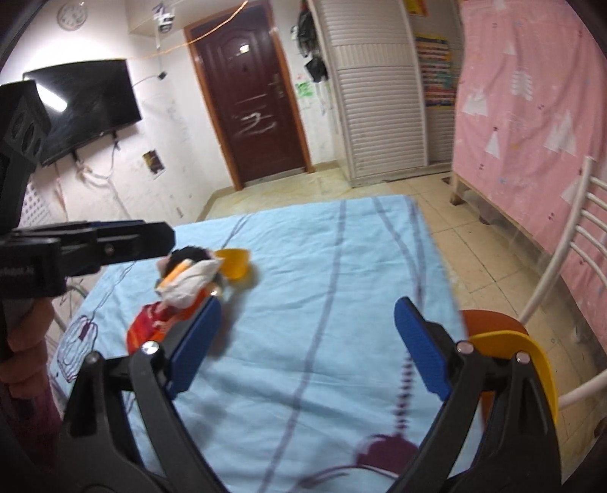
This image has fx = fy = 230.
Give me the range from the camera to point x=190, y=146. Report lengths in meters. 2.12m.
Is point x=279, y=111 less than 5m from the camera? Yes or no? Yes.
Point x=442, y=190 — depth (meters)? 1.68m.
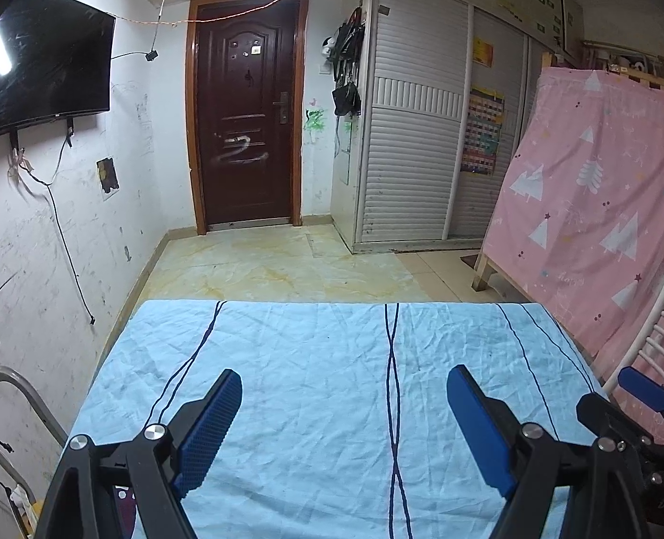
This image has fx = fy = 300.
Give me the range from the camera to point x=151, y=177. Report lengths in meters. 1.89m.
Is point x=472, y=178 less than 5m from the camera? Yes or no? Yes.
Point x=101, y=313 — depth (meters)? 1.09m.
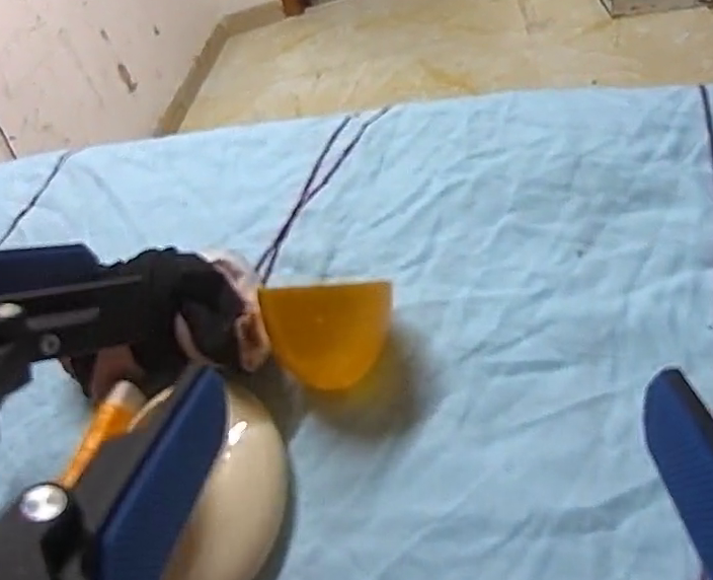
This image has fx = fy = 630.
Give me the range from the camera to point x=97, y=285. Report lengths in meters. 0.18m.
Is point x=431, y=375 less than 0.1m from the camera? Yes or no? No.
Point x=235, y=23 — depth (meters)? 2.41m.
